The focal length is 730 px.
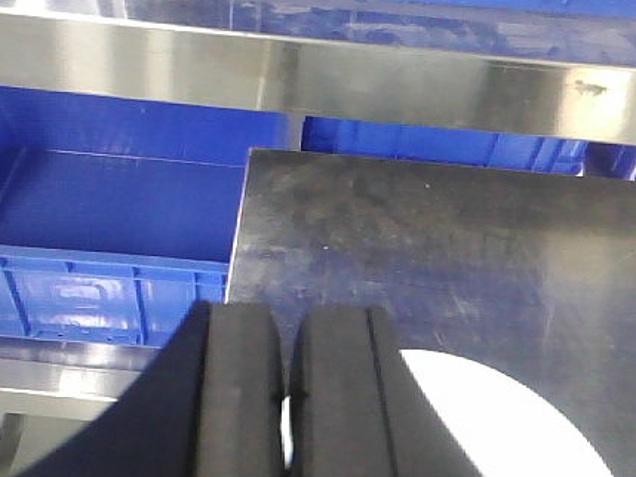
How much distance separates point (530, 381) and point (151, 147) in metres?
0.750

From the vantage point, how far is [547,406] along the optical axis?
15.35 inches

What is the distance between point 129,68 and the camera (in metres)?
0.452

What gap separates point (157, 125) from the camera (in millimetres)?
1014

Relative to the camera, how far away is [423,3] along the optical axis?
18.87 inches

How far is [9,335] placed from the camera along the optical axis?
2.806 feet

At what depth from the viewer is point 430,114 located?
471 mm

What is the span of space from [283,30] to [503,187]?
0.620ft

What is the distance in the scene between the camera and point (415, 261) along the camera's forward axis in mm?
467

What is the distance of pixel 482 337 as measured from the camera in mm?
437

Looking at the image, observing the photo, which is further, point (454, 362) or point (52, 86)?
point (52, 86)

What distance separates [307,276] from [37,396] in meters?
0.496

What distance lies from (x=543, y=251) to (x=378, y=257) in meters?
0.105

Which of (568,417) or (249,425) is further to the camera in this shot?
(568,417)

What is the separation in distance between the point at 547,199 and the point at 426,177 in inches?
3.20

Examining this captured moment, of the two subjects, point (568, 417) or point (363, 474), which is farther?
point (568, 417)

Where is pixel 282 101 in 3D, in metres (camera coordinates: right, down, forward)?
(-0.023, -0.088, 0.469)

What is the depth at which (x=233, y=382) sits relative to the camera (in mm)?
97

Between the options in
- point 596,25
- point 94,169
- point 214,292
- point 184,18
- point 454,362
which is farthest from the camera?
point 94,169

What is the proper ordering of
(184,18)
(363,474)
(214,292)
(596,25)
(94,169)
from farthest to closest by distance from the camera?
1. (94,169)
2. (214,292)
3. (596,25)
4. (184,18)
5. (363,474)

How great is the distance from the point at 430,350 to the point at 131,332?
50.3cm

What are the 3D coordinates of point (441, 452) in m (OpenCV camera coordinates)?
(0.014, 0.024, 0.085)

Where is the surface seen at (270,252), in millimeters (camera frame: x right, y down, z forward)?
(-30, 9, 462)
